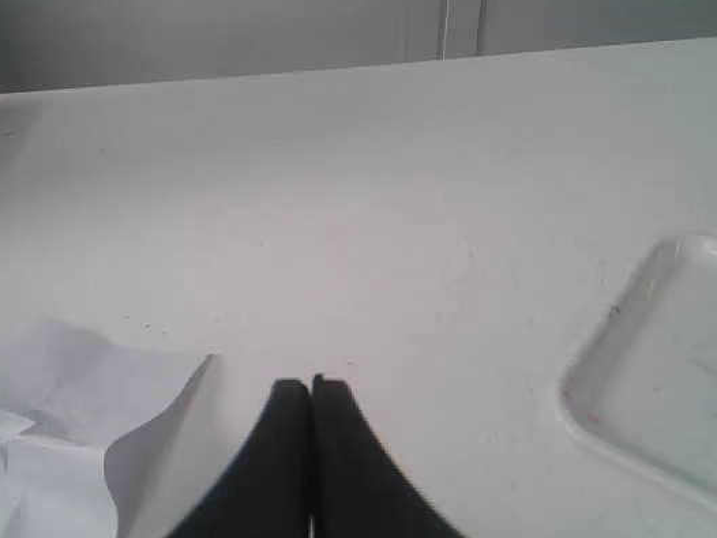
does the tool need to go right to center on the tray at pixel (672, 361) yes
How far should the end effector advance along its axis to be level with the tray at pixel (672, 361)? 20.2 centimetres
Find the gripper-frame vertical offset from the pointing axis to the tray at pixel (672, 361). down by 10.3 centimetres
